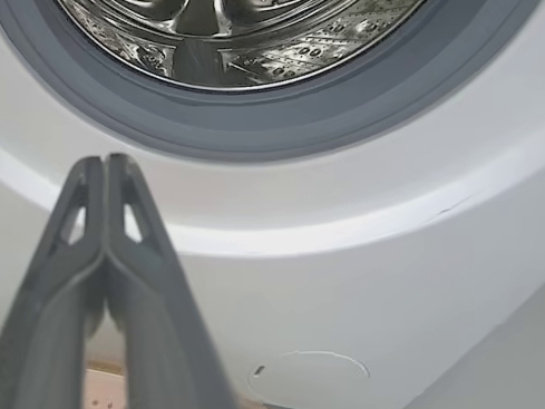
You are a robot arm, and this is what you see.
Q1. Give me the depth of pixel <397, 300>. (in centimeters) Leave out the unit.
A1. 51.2

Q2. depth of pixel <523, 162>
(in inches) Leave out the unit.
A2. 16.6

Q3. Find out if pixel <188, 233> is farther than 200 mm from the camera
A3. Yes.

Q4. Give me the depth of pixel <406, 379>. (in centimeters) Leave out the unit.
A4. 60.4

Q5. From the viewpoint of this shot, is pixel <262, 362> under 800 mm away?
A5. Yes.

